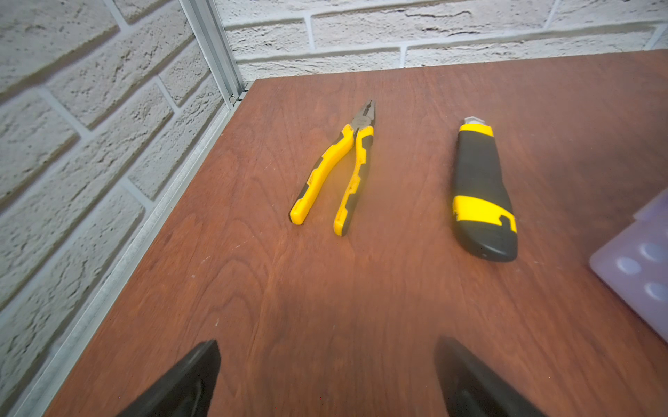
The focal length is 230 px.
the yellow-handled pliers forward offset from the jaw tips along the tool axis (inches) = 7.3
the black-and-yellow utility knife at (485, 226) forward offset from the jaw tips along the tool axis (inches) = 3.0
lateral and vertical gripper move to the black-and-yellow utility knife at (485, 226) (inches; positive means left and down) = [-4.2, -0.3]
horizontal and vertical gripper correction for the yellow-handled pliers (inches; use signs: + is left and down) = [-1.1, -1.8]
